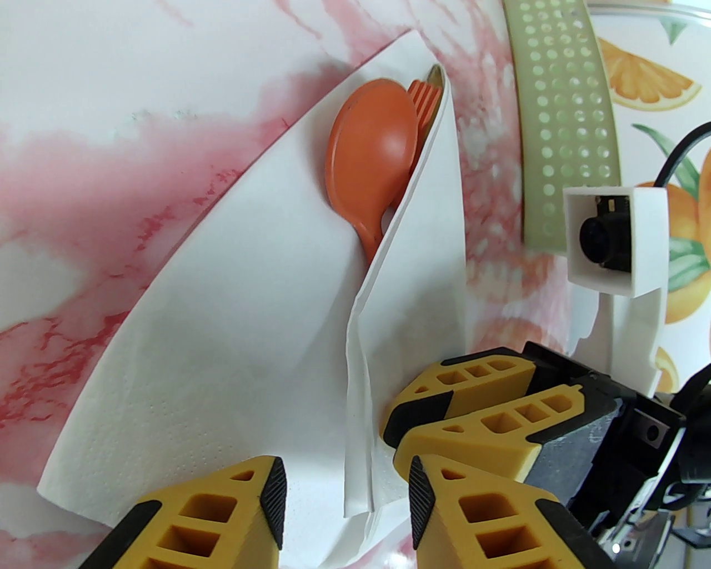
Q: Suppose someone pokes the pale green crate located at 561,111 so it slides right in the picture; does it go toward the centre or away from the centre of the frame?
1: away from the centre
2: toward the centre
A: 1
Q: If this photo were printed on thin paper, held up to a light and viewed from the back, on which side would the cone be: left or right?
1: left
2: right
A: 2
